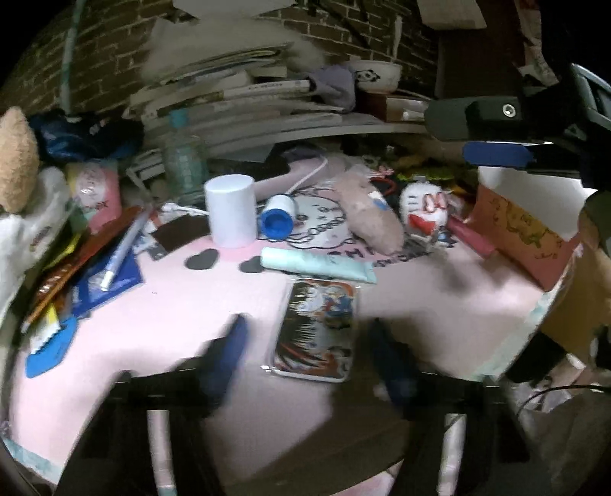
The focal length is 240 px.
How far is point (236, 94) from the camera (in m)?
0.265
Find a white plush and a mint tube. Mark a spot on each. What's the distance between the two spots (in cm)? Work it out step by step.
White plush: pixel (424, 210), depth ≈ 20.2 cm
Mint tube: pixel (317, 263), depth ≈ 16.3 cm
Gap in the image plane ≈ 11.8 cm
Depth gap = 20.2 - 16.3 = 3.9 cm
Total distance = √(gap in the image plane² + depth gap²) = √(11.8² + 3.9²) = 12.4 cm
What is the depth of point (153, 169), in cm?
23.6
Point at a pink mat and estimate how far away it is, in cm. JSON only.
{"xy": [172, 324], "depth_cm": 12.5}
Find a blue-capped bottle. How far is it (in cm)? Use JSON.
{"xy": [279, 218], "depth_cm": 19.3}
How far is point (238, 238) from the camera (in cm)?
18.6
